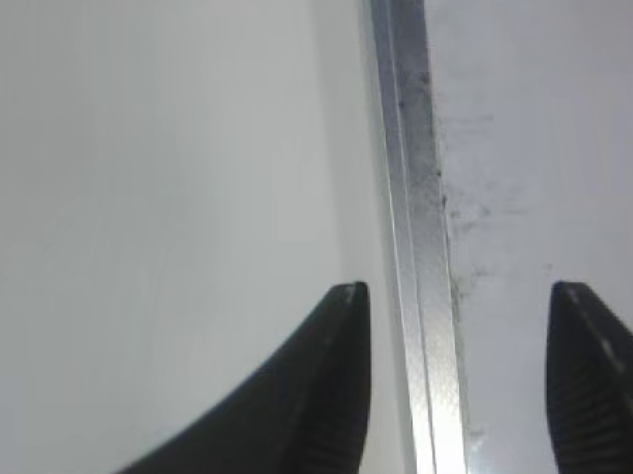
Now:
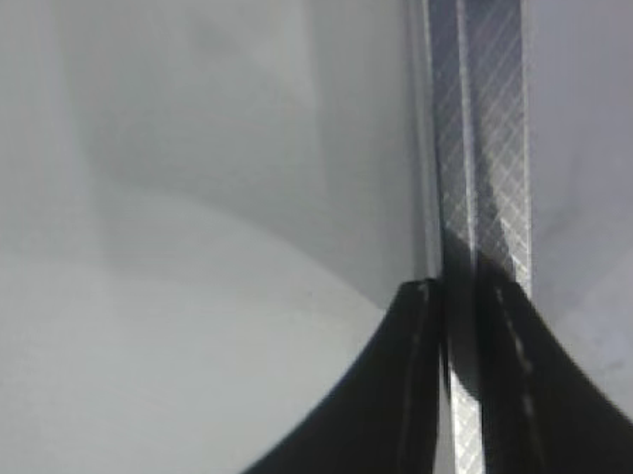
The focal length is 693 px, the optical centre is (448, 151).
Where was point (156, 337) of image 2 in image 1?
[201, 82]
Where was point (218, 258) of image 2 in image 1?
[239, 32]
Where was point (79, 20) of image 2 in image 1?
out of view
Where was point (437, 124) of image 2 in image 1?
out of view
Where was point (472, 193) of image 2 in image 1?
out of view
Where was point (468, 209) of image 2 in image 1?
[387, 5]
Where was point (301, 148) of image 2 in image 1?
out of view
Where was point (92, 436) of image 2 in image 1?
[159, 147]
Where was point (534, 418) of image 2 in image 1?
on the gripper
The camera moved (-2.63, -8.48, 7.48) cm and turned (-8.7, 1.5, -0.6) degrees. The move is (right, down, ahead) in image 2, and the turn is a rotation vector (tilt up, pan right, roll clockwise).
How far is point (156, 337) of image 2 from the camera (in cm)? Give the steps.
In image 1: (201, 82)
Lens distortion: small
With the camera's turn undone = (201, 82) rotated by (8.7, -1.5, 0.6) degrees = (174, -31)
Disparity in y = -31 - 337 = -368 px
Pixels from centre = -31 - 151 = -182 px
Depth = (focal length * move down - pixels from centre * move ahead) / disparity = (693 * (-8.48) - (-182) * 7.48) / (-368) = (-5876.64 - (-1361.36)) / (-368) = -4515.28 / (-368) = 12.3 cm
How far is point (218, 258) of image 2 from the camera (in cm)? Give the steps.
In image 1: (239, 32)
Lens distortion: small
With the camera's turn undone = (239, 32) rotated by (8.7, -1.5, 0.6) degrees = (212, -84)
Disparity in y = -84 - 258 = -342 px
Pixels from centre = -84 - 151 = -235 px
Depth = (focal length * move down - pixels from centre * move ahead) / disparity = (693 * (-8.48) - (-235) * 7.48) / (-342) = (-5876.64 - (-1757.8)) / (-342) = -4118.84 / (-342) = 12.0 cm
